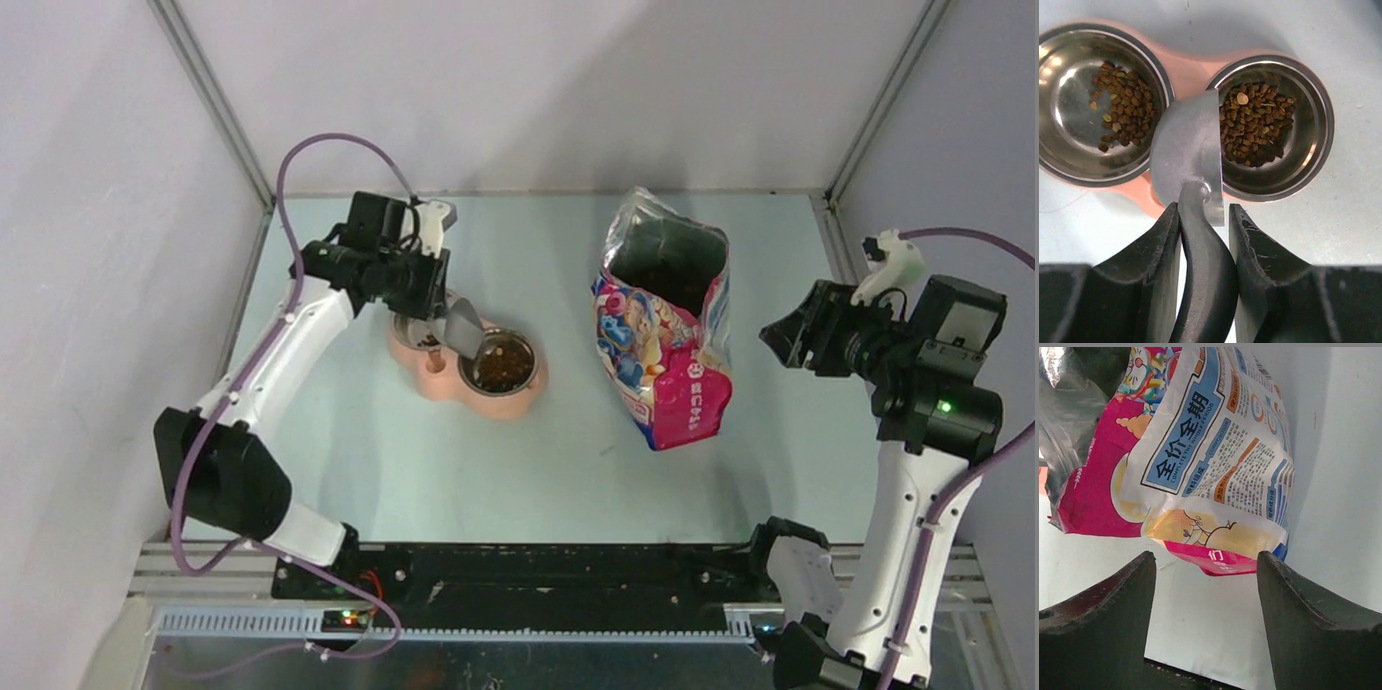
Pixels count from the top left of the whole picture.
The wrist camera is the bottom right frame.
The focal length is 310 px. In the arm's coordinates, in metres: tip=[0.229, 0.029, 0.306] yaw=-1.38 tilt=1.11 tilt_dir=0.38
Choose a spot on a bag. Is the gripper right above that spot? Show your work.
Bag: at (1214, 441)
Spot straight below the gripper: (1288, 570)
Offset right in the image ≈ -0.019 m
Offset up in the image ≈ 0.092 m
Image right, in the arm's axes = (cos(yaw), sin(yaw)) = (cos(-1.38), sin(-1.38)) = (0.190, -0.982)
Image up, in the arm's axes = (-sin(yaw), cos(yaw)) = (0.982, 0.190)
Move = offset right × image right + offset up × image up = -0.019 × (0.190, -0.982) + 0.092 × (0.982, 0.190) = (0.087, 0.036) m
Goal = tip + move = (0.229, 0.029) + (0.087, 0.036) = (0.316, 0.065) m
Length of the move = √(0.087² + 0.036²) = 0.094 m
Lined up (within 0.02 m)? 0.094 ≥ 0.02, so no
